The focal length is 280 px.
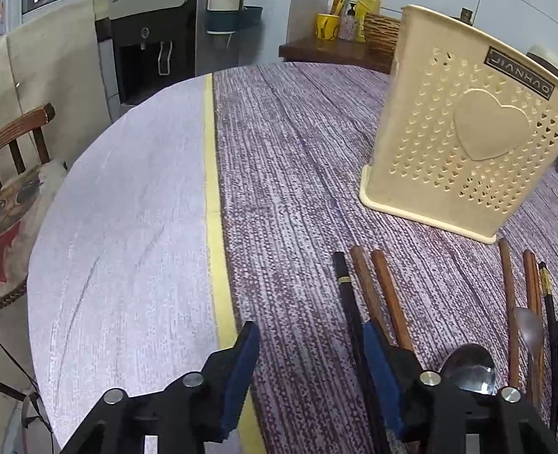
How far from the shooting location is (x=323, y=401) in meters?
0.116

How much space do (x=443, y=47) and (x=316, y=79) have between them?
35.9 cm

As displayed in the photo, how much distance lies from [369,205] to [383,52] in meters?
0.723

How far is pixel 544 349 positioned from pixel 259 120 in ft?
1.175

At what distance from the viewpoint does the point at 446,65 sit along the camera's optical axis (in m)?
0.120

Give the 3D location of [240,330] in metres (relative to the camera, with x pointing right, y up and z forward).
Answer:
(-0.021, -0.054, 0.141)

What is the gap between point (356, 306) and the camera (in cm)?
15.1

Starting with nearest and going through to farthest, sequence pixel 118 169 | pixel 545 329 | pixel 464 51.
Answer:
1. pixel 464 51
2. pixel 545 329
3. pixel 118 169

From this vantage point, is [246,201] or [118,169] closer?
[246,201]

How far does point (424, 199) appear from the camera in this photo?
0.193 meters

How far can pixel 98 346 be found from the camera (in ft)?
0.415

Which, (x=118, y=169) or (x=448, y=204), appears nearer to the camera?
(x=448, y=204)

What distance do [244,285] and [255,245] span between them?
0.104 feet

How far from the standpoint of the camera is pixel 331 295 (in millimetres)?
158

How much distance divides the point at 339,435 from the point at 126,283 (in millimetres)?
149

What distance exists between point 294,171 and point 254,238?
0.081 meters

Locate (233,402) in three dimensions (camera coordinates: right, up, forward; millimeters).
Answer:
(-14, -49, 68)

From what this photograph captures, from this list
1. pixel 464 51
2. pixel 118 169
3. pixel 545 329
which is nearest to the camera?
pixel 464 51

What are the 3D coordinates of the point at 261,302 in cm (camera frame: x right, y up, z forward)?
(-1.0, -4.2, 15.3)

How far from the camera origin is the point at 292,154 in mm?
260

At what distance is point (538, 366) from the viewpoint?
0.111 m

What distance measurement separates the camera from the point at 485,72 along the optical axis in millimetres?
111
